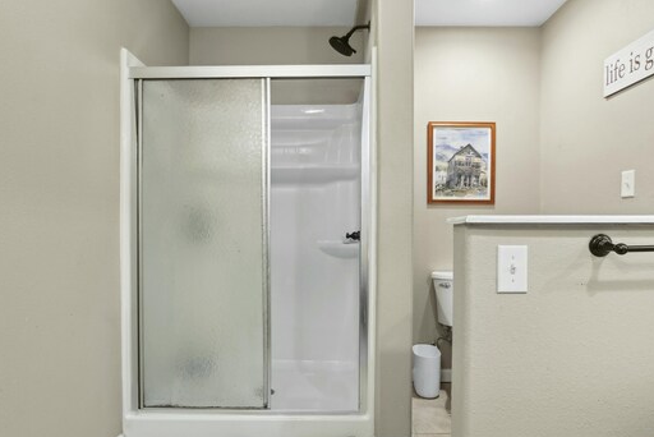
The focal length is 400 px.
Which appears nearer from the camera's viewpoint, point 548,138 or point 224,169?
point 224,169

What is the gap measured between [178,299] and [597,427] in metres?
1.69

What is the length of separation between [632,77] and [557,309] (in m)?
1.52

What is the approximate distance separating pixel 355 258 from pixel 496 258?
1.78 metres

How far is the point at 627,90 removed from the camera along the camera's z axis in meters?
1.97

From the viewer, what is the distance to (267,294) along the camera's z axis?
6.25 ft

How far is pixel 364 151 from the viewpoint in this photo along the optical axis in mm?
1916

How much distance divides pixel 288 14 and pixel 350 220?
1414mm

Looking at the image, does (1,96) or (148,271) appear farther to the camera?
(148,271)

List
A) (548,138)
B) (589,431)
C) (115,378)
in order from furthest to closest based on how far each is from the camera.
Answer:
(548,138)
(115,378)
(589,431)

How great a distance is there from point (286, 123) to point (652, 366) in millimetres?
2302

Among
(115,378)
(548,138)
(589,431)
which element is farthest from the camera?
(548,138)

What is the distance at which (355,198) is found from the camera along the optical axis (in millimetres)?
2714

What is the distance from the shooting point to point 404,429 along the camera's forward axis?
1758mm

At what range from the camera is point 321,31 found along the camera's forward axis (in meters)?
2.83

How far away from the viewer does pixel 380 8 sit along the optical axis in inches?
70.9

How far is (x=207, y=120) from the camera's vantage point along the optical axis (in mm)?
1914

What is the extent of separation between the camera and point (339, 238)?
285 centimetres

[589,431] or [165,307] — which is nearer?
[589,431]

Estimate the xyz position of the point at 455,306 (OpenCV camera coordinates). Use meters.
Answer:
(0.37, 0.25, 1.13)

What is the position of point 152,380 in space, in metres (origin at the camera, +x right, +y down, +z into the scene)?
(-0.83, 0.77, 1.90)

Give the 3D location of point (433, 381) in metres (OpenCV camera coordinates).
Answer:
(0.66, 1.01, 2.44)

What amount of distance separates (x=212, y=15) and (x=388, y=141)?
5.50 ft
